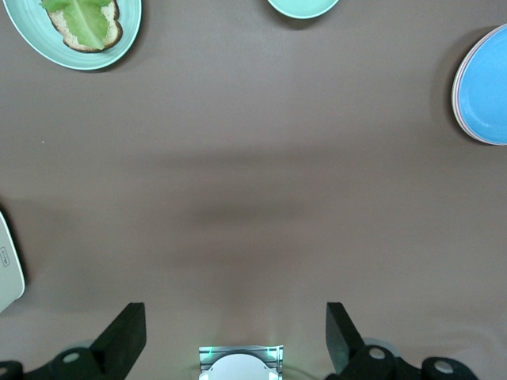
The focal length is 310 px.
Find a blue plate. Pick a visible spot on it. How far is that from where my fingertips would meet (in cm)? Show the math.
Where the fingertips would meet: pixel (236, 309), depth ~ 16.4 cm
Blue plate: pixel (485, 83), depth ~ 51.9 cm
Ahead = object depth - fingertip depth = 51.9 - 16.4 = 35.5 cm
Right of the fingertips ~ 40.2 cm
Down from the fingertips ~ -25.0 cm
Straight-line distance = sqrt(ahead**2 + right**2 + down**2) = sqrt(35.5**2 + 40.2**2 + (-25.0)**2) = 59.2 cm
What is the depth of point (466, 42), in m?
0.510
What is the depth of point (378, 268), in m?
0.648
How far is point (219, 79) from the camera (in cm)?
51.8
